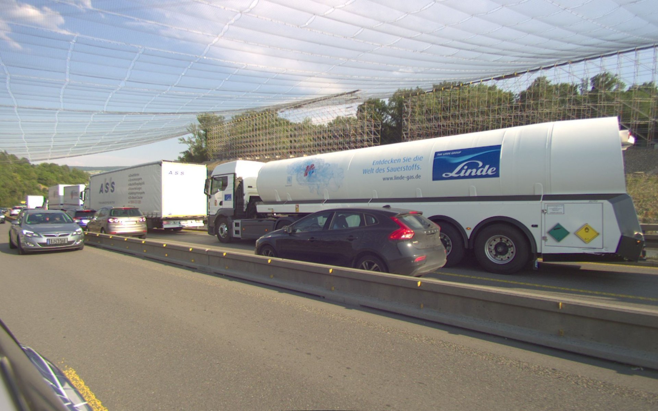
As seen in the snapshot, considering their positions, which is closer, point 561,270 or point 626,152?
point 626,152

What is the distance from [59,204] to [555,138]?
46272 millimetres

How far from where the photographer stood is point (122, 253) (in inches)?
444

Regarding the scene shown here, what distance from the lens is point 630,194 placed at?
19.5ft

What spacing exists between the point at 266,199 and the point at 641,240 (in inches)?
411

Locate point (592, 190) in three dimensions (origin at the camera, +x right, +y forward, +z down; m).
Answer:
(5.03, 6.40, -0.25)

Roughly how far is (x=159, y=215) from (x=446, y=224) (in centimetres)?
1667

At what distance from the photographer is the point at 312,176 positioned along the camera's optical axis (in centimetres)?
1090

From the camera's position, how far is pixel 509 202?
7.09m

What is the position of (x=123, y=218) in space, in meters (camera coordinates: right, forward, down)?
(-8.64, 14.75, 0.58)

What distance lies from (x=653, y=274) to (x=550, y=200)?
2.65 m

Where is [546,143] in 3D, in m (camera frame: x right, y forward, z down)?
(4.46, 6.86, -1.18)

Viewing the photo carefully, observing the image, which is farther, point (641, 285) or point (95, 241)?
point (95, 241)

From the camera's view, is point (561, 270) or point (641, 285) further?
point (561, 270)

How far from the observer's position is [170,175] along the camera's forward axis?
60.9ft

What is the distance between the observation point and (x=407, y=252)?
5.32m

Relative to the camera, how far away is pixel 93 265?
896 cm

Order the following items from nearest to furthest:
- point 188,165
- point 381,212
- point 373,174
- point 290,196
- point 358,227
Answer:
point 381,212 < point 358,227 < point 373,174 < point 290,196 < point 188,165

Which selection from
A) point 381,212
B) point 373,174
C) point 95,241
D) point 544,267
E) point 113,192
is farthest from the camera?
point 113,192

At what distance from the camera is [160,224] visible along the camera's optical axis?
18.5 meters

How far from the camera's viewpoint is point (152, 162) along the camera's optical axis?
744 inches

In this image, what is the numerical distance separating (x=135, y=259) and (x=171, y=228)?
9013mm

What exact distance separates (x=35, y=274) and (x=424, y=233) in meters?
8.56
